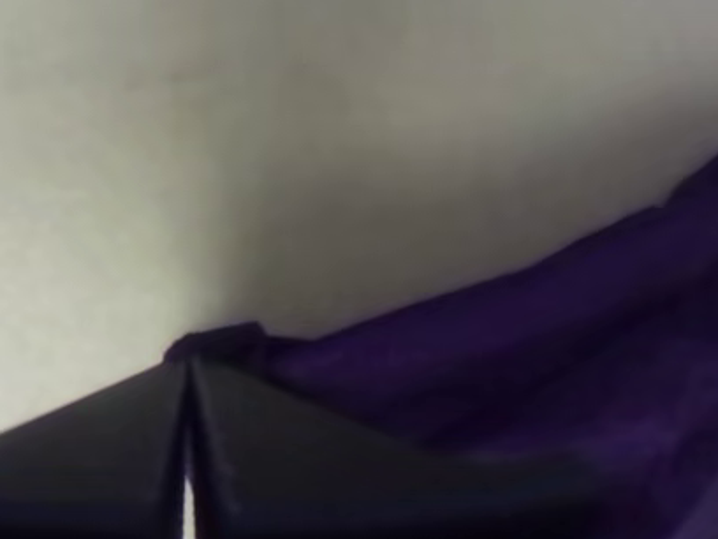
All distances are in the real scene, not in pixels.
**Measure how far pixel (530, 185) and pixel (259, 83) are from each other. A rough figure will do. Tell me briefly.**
Approximately 10 cm.

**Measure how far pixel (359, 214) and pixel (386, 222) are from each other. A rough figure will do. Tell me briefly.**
Approximately 1 cm.

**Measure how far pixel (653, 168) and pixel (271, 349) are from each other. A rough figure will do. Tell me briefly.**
Approximately 19 cm.

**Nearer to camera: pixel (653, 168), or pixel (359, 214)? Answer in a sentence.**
The closer one is pixel (359, 214).

